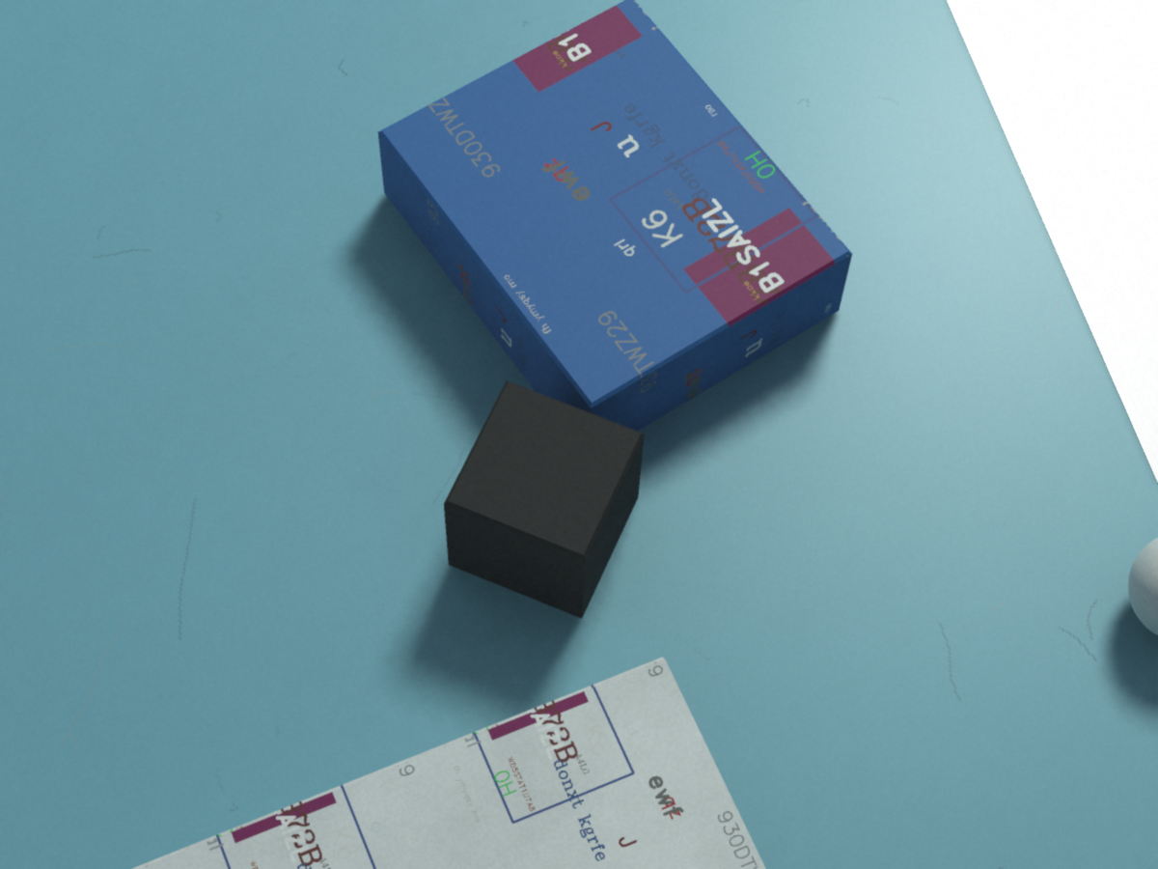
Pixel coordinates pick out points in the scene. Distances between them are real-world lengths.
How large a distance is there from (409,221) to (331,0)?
0.250 ft

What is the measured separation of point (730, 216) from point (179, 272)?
5.47 inches

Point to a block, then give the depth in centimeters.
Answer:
(543,498), 49.7 centimeters

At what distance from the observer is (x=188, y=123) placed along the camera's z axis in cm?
58.3

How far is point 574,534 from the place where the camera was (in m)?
0.493

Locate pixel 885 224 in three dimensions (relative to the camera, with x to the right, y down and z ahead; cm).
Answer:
(7.8, -5.4, 57.3)

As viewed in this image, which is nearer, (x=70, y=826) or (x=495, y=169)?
(x=70, y=826)

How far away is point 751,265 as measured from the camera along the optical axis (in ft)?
1.750

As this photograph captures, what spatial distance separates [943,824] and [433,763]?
11.4cm

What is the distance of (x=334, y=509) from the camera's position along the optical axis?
1.747ft

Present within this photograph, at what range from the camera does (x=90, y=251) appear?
0.565 metres

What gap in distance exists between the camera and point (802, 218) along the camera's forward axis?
54.0cm

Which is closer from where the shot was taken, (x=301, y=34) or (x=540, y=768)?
(x=540, y=768)

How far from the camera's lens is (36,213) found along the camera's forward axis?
57.0 cm

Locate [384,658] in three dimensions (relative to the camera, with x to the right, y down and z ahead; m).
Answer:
(-0.045, 0.051, 0.515)

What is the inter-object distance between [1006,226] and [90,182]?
235 mm

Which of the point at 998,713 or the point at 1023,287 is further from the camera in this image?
the point at 1023,287

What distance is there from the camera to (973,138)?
0.586m
